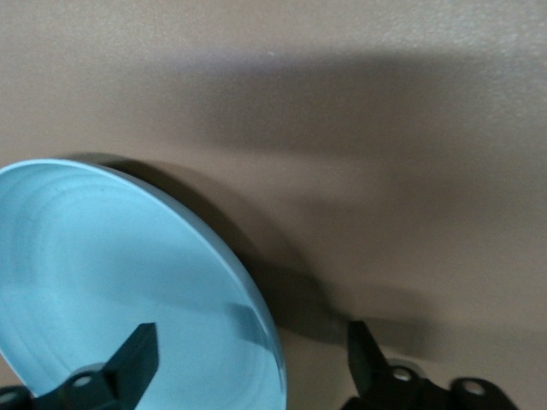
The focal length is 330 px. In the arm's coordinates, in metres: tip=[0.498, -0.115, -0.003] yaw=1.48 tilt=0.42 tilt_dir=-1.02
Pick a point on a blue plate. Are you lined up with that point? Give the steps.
Blue plate: pixel (112, 266)
Where the gripper would land: (253, 326)
Error right in the image ≈ -0.086 m
Error up in the image ≈ 0.017 m
Image right, in the arm's axes = (cos(yaw), sin(yaw)) = (cos(1.48), sin(1.48)) = (0.091, 0.996)
Image up, in the arm's axes = (-sin(yaw), cos(yaw)) = (-0.996, 0.091)
Move = error right × image right + error up × image up = -0.086 × (0.091, 0.996) + 0.017 × (-0.996, 0.091) = (-0.025, -0.084) m
Goal = tip + move = (0.498, -0.115) + (-0.025, -0.084) = (0.473, -0.199) m
Length of the move = √((-0.025)² + (-0.084)²) = 0.088 m
Lined up (within 0.02 m)? 0.088 ≥ 0.02, so no
